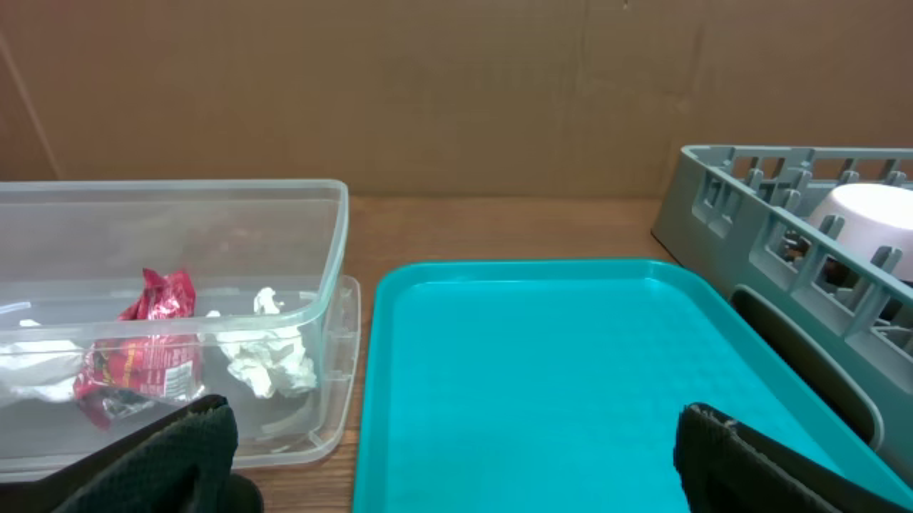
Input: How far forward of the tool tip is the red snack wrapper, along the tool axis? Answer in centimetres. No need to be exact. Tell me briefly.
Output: Still 14 cm.
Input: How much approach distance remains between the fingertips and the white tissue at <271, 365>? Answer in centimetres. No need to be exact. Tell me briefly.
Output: 13 cm ahead.
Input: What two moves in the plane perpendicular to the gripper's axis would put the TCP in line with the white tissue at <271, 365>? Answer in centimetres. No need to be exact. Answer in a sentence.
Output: The gripper should go 10 cm to the left and 9 cm down.
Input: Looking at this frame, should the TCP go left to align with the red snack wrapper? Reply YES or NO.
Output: YES
